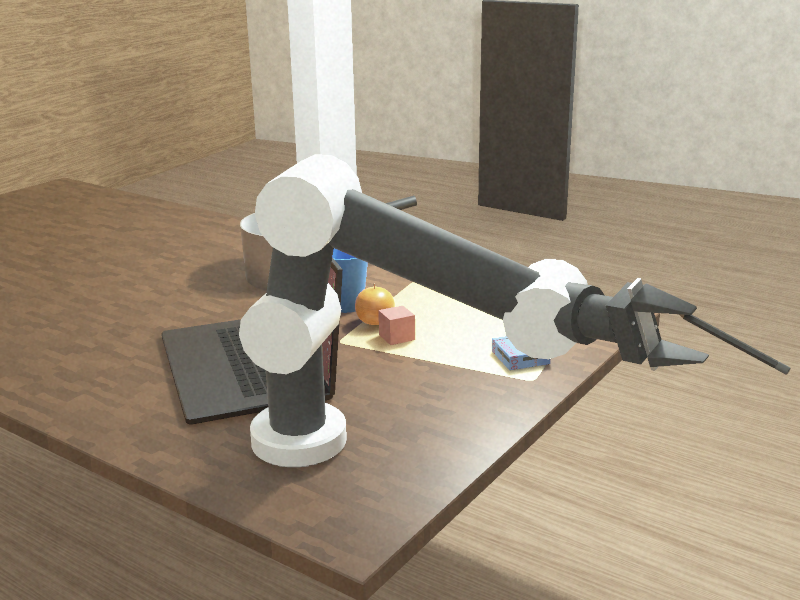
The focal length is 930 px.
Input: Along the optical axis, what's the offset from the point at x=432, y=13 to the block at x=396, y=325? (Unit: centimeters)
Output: -347
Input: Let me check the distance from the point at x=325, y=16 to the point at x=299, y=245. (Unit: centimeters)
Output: 171
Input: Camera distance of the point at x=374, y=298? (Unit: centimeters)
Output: 165
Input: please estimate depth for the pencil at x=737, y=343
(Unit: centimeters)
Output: 106
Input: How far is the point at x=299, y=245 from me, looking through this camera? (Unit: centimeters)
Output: 114
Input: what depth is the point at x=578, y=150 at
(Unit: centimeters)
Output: 497
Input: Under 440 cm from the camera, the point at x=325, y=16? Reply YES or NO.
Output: YES
